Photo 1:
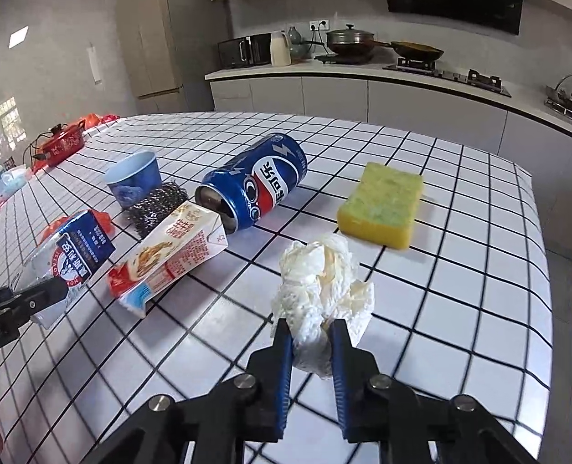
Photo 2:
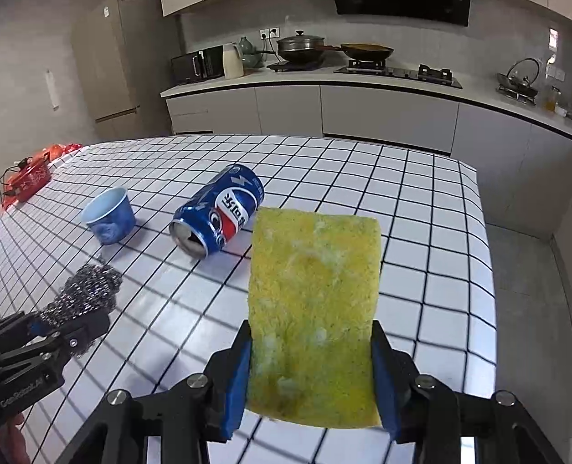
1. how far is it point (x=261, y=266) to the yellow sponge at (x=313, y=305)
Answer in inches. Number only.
1.2
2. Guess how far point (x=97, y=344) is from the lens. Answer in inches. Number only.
8.7
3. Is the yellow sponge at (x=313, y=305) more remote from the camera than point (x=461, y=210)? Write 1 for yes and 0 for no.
0
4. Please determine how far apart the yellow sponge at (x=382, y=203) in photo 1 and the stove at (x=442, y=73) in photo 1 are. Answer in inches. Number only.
61.5
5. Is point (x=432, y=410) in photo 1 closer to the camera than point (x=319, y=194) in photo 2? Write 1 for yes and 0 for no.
1
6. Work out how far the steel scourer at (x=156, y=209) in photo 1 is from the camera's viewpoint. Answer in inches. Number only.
10.0
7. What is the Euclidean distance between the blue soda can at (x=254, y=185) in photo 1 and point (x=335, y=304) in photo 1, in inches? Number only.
5.7
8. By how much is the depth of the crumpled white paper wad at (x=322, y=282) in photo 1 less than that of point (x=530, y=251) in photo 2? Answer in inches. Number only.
43.7
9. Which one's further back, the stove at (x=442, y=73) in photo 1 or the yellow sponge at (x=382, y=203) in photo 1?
stove
